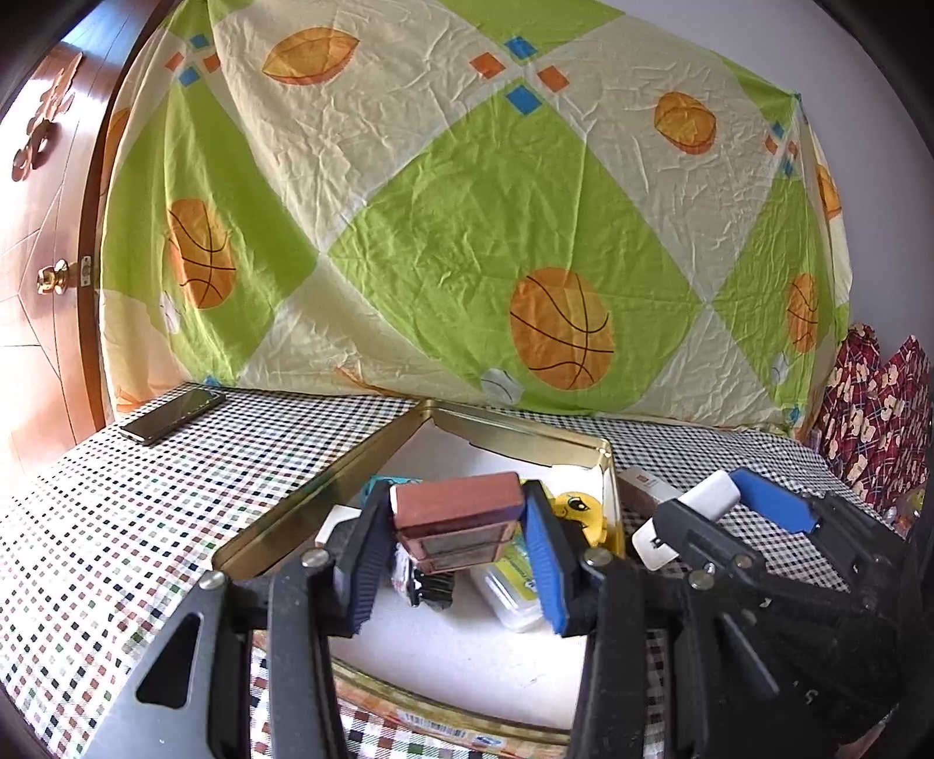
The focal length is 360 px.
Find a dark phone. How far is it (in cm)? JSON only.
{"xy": [153, 425], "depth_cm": 31.4}
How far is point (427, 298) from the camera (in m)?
0.424
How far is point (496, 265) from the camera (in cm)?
40.9
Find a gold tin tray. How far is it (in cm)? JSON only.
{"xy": [296, 517], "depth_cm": 20.2}
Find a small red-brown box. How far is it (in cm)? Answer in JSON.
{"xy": [459, 523], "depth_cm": 10.4}
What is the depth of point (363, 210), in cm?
37.5
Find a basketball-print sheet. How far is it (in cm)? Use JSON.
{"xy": [553, 206], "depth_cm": 38.4}
